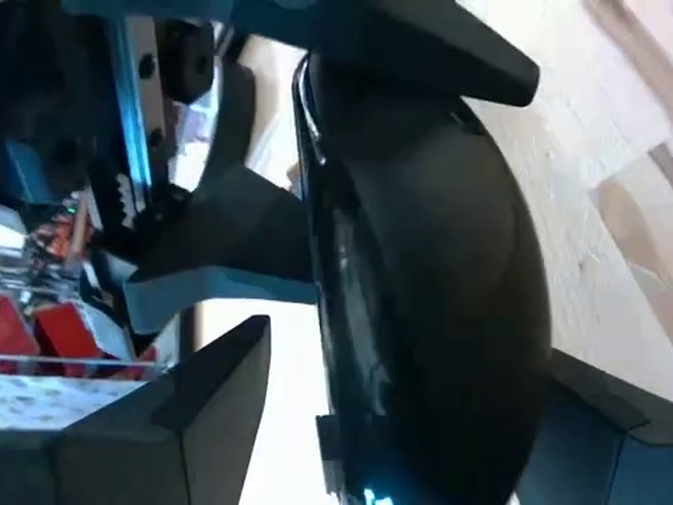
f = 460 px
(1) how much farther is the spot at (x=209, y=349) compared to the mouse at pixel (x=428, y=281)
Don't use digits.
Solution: Three centimetres
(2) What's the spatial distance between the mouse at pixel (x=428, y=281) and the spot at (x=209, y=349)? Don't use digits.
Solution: Five centimetres
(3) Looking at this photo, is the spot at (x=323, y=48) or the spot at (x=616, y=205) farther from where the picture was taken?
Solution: The spot at (x=616, y=205)
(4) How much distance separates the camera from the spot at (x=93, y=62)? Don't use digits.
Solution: Ten centimetres
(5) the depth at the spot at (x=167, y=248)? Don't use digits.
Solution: Thirteen centimetres
